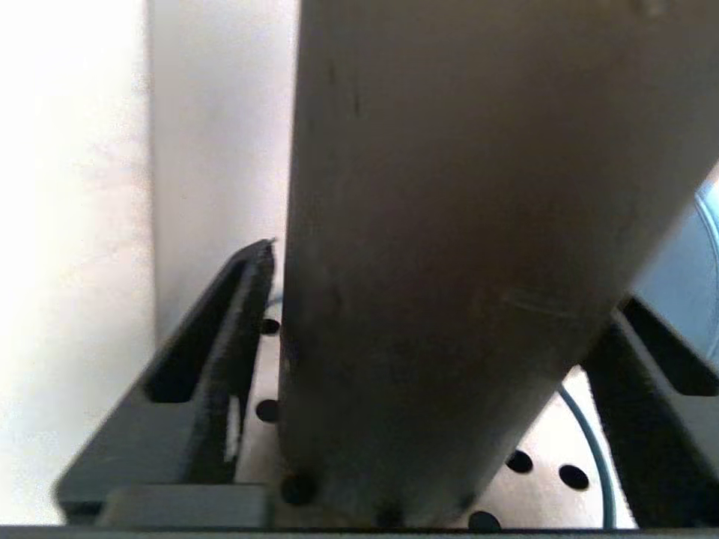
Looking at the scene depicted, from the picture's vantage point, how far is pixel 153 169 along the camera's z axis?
0.110 metres

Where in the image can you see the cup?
(453, 224)

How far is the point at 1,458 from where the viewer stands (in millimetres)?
121

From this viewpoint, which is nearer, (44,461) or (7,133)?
(7,133)

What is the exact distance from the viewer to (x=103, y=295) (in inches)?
4.47

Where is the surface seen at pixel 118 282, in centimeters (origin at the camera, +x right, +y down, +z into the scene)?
(-5.6, 0.3, 11.5)

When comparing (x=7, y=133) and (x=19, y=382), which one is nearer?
(x=7, y=133)

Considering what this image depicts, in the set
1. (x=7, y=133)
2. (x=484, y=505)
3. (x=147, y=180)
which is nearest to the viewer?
(x=7, y=133)

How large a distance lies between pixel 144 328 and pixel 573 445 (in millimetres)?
140

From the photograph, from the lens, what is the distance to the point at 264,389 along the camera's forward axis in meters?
0.159

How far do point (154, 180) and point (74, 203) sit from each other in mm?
17

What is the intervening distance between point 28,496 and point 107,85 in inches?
4.37

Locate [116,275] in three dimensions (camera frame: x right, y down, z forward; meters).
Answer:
(-0.056, 0.001, 0.114)

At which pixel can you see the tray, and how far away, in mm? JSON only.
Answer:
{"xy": [550, 450], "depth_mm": 158}

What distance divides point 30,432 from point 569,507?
15.0 centimetres

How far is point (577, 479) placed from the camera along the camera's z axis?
0.152 m

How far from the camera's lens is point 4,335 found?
10.6 centimetres

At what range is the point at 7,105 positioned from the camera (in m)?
0.086

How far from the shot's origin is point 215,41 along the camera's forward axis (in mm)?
112
